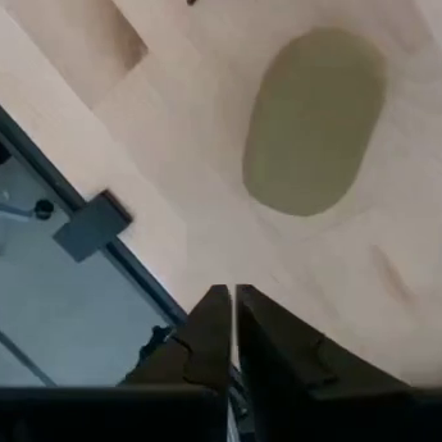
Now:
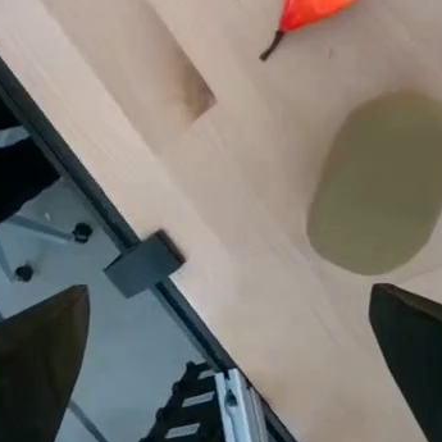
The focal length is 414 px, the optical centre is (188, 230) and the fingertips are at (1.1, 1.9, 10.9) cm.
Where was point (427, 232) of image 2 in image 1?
[354, 170]
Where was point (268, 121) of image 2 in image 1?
[200, 68]
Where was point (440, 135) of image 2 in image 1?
[360, 71]
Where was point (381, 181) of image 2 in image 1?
[305, 119]
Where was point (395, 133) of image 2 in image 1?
[317, 70]
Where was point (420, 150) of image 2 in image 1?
[340, 85]
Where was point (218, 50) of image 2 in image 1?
[147, 0]
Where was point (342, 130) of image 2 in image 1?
[270, 72]
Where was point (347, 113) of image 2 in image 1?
[275, 53]
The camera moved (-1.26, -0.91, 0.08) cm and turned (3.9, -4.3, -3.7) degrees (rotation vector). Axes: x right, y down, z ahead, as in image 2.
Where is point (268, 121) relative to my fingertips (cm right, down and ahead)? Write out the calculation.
Match in image 1: (200, 68)
Lens distortion: small
With the camera's turn undone = (200, 68) rotated by (-3.9, 4.3, 3.7) degrees = (240, 101)
Parallax in x = 240 − 268 = -28 px
Pixels from centre = 240 − 188 = 52 px
Depth = (focal length × move right − pixels from centre × move ahead) ÷ parallax = (414 × (-1.26) − 52 × 0.08) ÷ (-28) = (-521.64 − 4.16) ÷ (-28) = -525.8 ÷ (-28) = 18.8 cm
Right of the camera = (x − centre x) × depth ÷ focal length = (268 − 188) × 18.8 ÷ 414 = 3.6 cm
Down from the camera = (y − centre y) × depth ÷ focal length = (121 − 230) × 18.8 ÷ 414 = -4.9 cm
From the fingertips = (right, down, depth) − fingertips = (3.6, -4.9, 18.8) − (1.1, 1.9, 10.9) = (2.5, -6.8, 7.9) cm
Would the fingertips close on that exact spot? no
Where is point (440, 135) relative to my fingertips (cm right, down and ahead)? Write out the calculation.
Match in image 1: (360, 71)
Lens distortion: small
With the camera's turn undone = (360, 71) rotated by (-3.9, 4.3, 3.7) degrees = (402, 110)
Parallax in x = 402 − 440 = -38 px
Pixels from centre = 402 − 188 = 214 px
Depth = (focal length × move right − pixels from centre × move ahead) ÷ parallax = (414 × (-1.26) − 214 × 0.08) ÷ (-38) = (-521.64 − 17.12) ÷ (-38) = -538.76 ÷ (-38) = 14.2 cm
Right of the camera = (x − centre x) × depth ÷ focal length = (440 − 188) × 14.2 ÷ 414 = 8.6 cm
Down from the camera = (y − centre y) × depth ÷ focal length = (135 − 230) × 14.2 ÷ 414 = -3.3 cm
From the fingertips = (right, down, depth) − fingertips = (8.6, -3.3, 14.2) − (1.1, 1.9, 10.9) = (7.5, -5.2, 3.3) cm
Would the fingertips close on that exact spot? no
